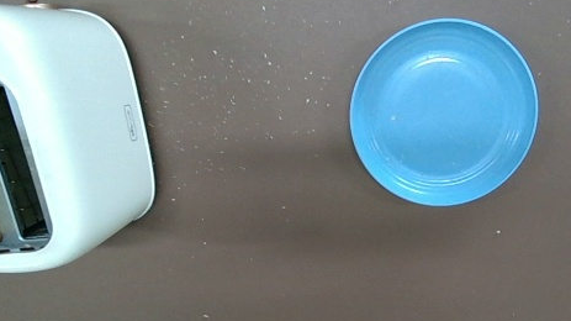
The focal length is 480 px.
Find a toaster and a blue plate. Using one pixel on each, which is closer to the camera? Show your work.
Toaster: pixel (89, 140), depth ≈ 41.9 cm
Blue plate: pixel (444, 111), depth ≈ 51.9 cm
Compare the depths: 41.9 < 51.9
Closer: toaster
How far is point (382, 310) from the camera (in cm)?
60.3
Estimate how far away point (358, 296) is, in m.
0.598
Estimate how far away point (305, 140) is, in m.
0.540
